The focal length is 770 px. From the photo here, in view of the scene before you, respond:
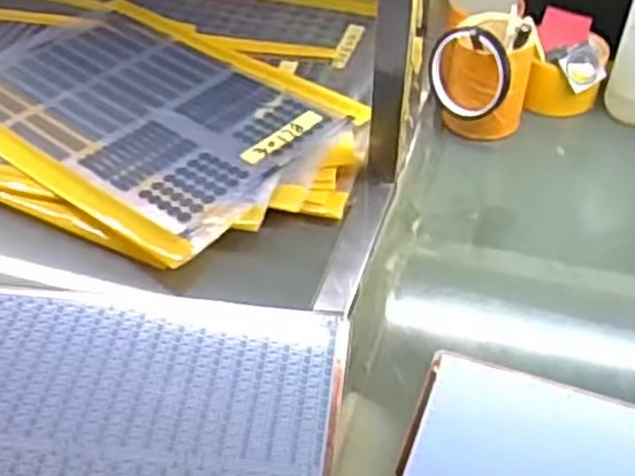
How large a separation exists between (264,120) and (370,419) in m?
0.37

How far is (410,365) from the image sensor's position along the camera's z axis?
0.61 meters

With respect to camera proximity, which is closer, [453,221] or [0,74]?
[453,221]

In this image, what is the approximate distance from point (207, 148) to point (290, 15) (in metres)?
0.28

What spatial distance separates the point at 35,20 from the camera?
98.7 cm

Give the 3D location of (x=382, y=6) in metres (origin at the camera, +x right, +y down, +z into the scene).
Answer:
(0.053, -0.190, 0.652)

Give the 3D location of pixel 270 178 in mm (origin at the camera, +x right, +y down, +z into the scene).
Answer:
(-45, -55, 739)

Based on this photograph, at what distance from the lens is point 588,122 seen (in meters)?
0.85

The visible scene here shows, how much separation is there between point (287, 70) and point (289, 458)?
1.586ft

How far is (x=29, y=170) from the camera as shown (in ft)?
2.47

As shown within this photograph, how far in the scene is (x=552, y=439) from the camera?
1.823 feet

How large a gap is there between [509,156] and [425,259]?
0.23 m

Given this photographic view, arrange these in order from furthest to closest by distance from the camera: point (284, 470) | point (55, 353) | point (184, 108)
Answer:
point (184, 108), point (55, 353), point (284, 470)

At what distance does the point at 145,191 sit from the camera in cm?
73.1

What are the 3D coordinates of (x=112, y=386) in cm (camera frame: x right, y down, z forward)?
(-15.8, 11.5, 58.5)

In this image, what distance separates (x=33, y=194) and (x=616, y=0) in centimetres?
60.1

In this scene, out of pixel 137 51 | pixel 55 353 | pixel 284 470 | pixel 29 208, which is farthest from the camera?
pixel 137 51

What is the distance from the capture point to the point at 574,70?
0.81m

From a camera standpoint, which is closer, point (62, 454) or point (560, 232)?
point (62, 454)

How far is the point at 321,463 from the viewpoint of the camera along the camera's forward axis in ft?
1.76

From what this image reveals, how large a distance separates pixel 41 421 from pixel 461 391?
317 mm

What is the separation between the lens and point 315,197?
727 mm

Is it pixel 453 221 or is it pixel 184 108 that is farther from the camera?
pixel 184 108
